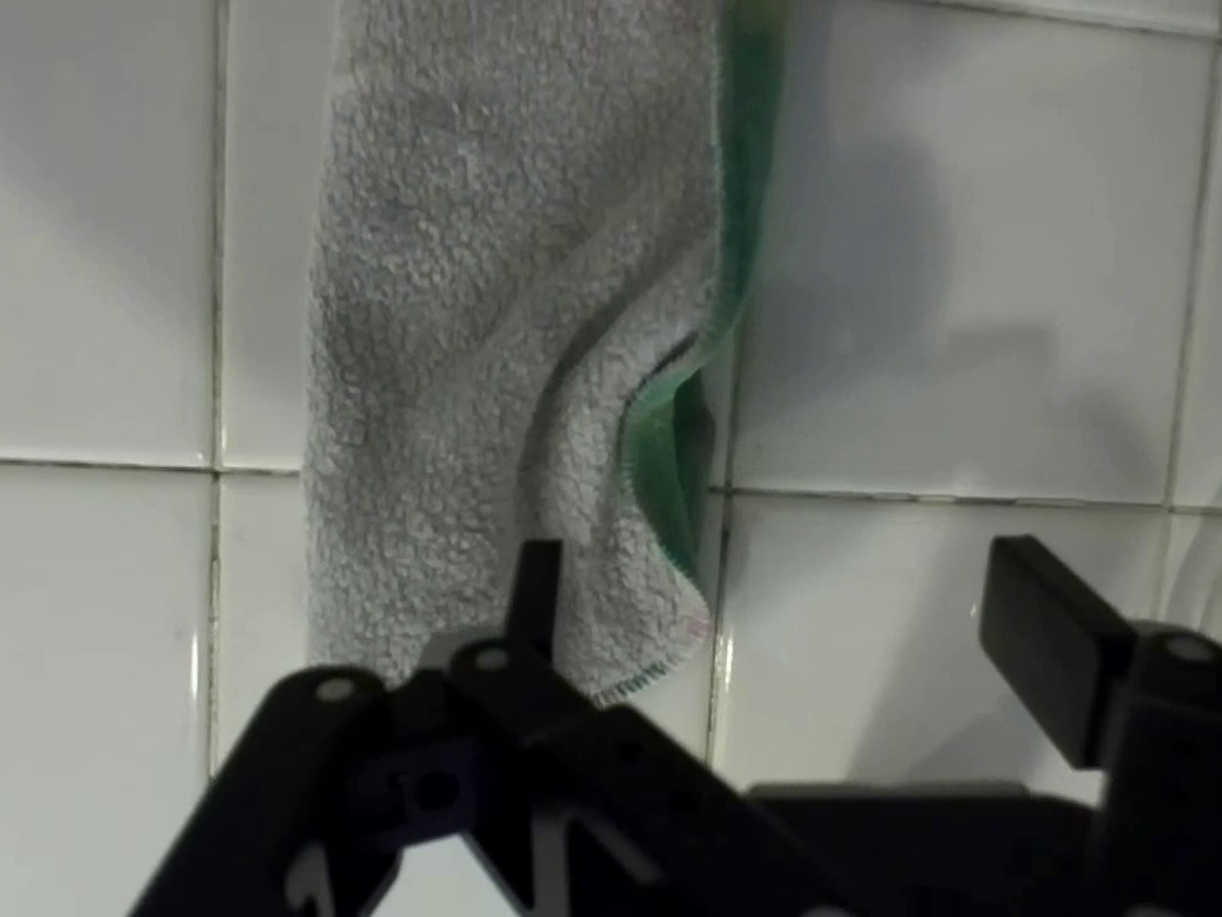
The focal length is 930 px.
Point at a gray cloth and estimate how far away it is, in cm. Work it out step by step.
Pixel: (517, 269)
Opposite edges: (312, 342), (684, 350)
Apparent span = √((684 - 312)² + (350 - 342)²) = 372 px
Actual span ≈ 7.8 cm
Distance from the camera = focal length × actual span / apparent span = 930 × 7.8 / 372 = 19.5 cm
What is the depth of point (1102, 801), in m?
0.09
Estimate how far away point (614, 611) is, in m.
0.21
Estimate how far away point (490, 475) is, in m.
0.20
